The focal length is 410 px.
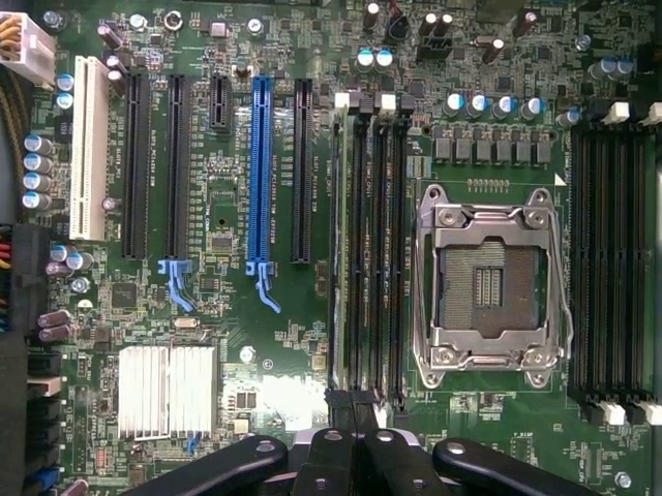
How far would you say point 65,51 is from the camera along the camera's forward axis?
0.202m

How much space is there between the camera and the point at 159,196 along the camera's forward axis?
0.667 feet

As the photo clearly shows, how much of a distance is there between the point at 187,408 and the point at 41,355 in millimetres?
76

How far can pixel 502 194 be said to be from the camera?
210mm

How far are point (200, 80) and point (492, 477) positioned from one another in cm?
20.7

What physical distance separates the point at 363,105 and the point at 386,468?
6.05 inches

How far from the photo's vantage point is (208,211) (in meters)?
0.204

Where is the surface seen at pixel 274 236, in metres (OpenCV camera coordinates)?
(-0.028, -0.008, 0.205)

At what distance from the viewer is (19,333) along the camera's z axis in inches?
6.85

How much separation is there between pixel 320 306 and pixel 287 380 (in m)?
0.041

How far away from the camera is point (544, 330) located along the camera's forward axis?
0.677 feet

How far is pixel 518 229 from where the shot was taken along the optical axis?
8.03 inches

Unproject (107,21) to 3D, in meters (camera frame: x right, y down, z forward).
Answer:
(-0.113, -0.117, 0.203)

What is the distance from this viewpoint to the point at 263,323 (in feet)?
0.670

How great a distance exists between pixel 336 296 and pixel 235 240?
0.191 ft

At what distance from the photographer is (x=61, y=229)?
197 millimetres

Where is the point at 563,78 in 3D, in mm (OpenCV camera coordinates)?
(123, -92, 213)

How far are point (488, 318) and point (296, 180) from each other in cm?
12.0
